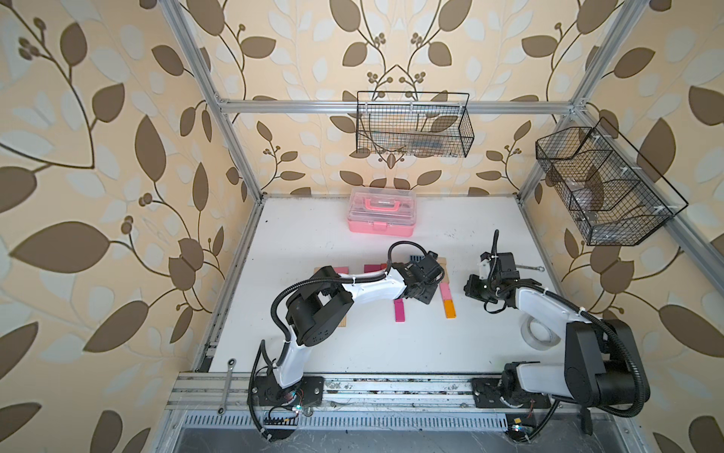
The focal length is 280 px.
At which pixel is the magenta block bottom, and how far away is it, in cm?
(400, 314), 88.3 cm
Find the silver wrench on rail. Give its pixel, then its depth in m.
(231, 364), 0.803 m
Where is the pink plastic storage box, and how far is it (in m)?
(383, 211), 1.014 m
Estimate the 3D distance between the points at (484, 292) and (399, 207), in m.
0.41
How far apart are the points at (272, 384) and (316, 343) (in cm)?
24.1
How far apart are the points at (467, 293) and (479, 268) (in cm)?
9.5
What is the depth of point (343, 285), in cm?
52.4
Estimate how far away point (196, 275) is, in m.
0.85
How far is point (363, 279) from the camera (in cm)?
57.7
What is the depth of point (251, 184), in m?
1.20
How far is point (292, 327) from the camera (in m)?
0.55
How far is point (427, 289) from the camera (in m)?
0.82
